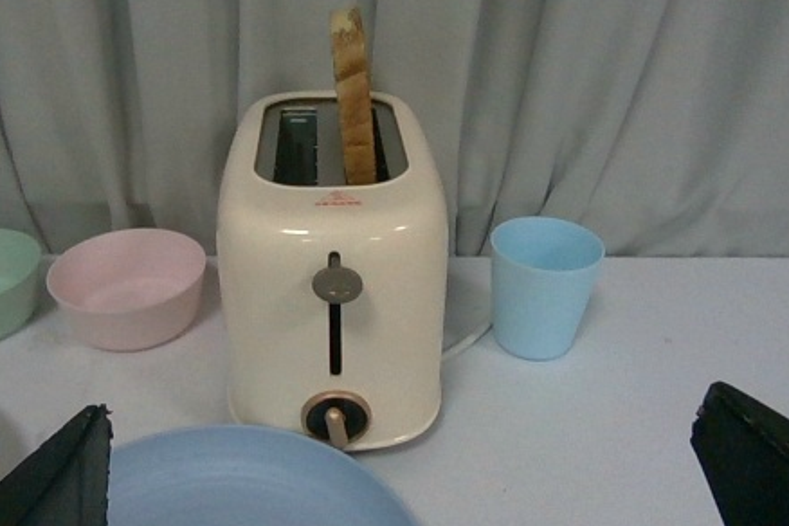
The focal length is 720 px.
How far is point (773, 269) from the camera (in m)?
0.610
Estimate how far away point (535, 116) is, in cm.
53.3
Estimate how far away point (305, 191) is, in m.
0.385
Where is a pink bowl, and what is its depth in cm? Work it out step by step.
Location: (125, 289)
Endpoints: (49, 290), (200, 290)
Span in pixels = 200 - 49 = 151 px
True span ~ 11.3 cm
Depth = focal length * true span / span in pixels = 720 * 11.3 / 151 = 53.9 cm
